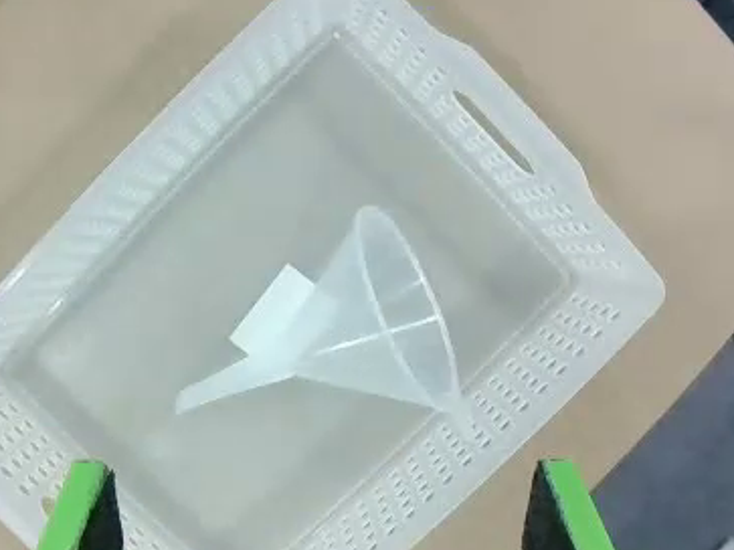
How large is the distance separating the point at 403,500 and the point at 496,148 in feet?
0.584

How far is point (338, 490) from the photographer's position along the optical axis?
1.286ft

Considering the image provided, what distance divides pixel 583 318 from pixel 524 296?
4.0 centimetres

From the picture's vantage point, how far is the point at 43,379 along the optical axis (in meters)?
0.373

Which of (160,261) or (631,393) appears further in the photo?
(631,393)

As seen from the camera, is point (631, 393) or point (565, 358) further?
point (631, 393)

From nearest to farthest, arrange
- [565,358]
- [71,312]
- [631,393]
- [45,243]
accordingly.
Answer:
1. [45,243]
2. [565,358]
3. [71,312]
4. [631,393]

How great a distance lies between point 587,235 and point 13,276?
264mm

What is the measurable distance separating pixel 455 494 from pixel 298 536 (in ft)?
0.380

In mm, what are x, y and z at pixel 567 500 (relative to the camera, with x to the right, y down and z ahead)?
(38, 42, 132)

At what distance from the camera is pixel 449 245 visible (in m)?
0.386

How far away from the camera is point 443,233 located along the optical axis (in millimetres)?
385

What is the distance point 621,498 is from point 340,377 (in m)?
1.208

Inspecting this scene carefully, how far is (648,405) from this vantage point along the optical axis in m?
0.406

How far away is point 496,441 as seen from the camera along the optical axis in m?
0.329

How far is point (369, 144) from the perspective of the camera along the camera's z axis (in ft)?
1.243

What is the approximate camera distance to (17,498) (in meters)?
0.305

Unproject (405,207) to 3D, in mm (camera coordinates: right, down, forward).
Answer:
(20, -35, 383)

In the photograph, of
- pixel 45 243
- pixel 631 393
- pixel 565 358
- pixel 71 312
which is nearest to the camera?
pixel 45 243

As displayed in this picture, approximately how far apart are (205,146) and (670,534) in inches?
55.62

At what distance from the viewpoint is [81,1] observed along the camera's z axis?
0.360 metres

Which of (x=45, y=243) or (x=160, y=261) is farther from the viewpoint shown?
(x=160, y=261)

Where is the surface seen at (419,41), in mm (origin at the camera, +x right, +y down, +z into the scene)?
(24, -104, 316)
